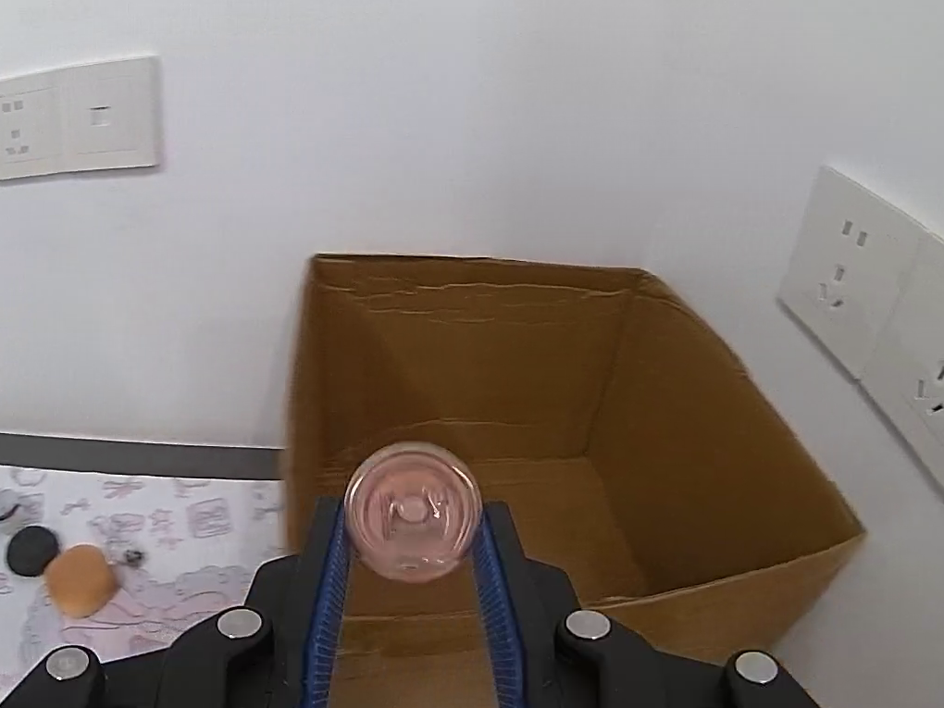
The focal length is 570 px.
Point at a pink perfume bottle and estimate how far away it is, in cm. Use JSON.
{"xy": [411, 502], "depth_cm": 12.9}
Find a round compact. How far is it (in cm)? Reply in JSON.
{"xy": [31, 547], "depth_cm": 41.2}
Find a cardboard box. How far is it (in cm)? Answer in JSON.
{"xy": [637, 455], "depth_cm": 45.7}
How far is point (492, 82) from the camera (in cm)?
37.1
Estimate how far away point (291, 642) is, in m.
0.08
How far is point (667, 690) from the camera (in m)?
0.07
